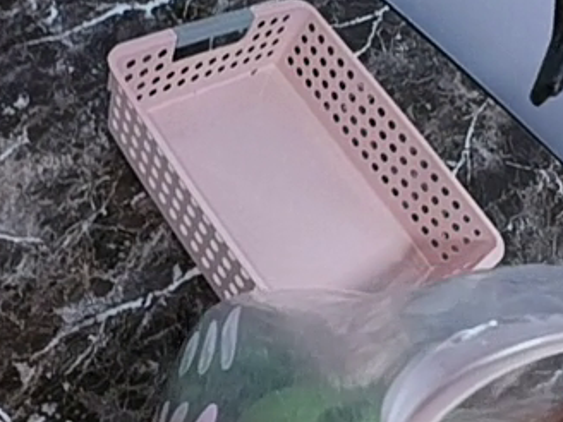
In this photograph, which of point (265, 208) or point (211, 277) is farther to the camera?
point (265, 208)

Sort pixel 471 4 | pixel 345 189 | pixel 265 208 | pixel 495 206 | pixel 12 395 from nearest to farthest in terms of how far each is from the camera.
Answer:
pixel 12 395, pixel 265 208, pixel 345 189, pixel 495 206, pixel 471 4

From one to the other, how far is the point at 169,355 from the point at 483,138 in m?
0.441

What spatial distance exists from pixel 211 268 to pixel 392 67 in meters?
0.356

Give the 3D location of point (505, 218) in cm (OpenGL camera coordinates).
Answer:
(23.9, -1.0, -60.1)

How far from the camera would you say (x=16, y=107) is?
0.454 metres

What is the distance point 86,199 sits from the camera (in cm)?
44.4

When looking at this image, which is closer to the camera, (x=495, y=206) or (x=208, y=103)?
(x=208, y=103)

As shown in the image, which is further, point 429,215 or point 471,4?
point 471,4

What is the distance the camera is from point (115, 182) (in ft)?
1.508

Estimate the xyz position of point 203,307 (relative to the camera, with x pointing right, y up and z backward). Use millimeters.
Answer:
(-59, -73, -438)

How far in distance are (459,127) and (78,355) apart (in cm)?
47.4

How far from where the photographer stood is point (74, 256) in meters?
0.419

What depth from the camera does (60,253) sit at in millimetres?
417

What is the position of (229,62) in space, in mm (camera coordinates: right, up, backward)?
(-49, 133, -521)

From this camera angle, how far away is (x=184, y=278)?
443 millimetres

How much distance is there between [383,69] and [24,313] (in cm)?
45.6

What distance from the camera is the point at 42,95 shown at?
469 mm

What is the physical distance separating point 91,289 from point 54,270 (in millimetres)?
31

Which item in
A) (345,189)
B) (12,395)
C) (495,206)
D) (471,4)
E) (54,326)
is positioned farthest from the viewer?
(471,4)

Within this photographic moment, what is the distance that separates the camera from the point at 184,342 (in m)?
0.409

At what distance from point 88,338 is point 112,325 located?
21mm

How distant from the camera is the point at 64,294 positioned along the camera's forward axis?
40.3 cm
